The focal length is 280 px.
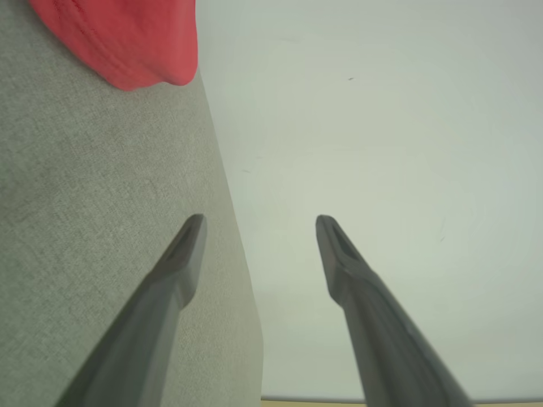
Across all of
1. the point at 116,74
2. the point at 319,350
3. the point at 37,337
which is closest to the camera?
the point at 37,337

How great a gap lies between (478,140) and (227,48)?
58.3 centimetres

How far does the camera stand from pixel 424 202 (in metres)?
0.724

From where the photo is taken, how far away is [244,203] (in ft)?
2.396

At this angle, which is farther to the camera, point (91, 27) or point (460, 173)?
point (460, 173)

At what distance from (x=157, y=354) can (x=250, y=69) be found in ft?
1.937

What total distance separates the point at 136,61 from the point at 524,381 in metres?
1.711

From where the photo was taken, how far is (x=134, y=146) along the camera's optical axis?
0.195m

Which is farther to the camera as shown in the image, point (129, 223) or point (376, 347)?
point (129, 223)

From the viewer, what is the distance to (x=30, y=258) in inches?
4.63

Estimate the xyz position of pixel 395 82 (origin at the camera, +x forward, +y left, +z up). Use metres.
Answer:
(0.580, -0.252, 0.247)

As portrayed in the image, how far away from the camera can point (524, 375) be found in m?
1.095

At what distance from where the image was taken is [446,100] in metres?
0.597

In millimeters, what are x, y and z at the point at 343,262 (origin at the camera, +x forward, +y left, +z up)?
(86, -22, -19)

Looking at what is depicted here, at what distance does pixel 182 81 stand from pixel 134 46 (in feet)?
0.179

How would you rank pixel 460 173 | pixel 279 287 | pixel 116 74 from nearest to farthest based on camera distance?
pixel 116 74, pixel 460 173, pixel 279 287

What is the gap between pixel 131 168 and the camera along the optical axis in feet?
0.625

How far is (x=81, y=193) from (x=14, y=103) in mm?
53

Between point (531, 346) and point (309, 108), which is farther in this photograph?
point (531, 346)

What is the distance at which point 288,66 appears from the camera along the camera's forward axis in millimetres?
562

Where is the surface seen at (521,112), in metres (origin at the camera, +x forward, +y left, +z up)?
(0.604, -0.533, 0.195)

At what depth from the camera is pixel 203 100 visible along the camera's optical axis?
1.213ft

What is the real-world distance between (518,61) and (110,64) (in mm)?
731
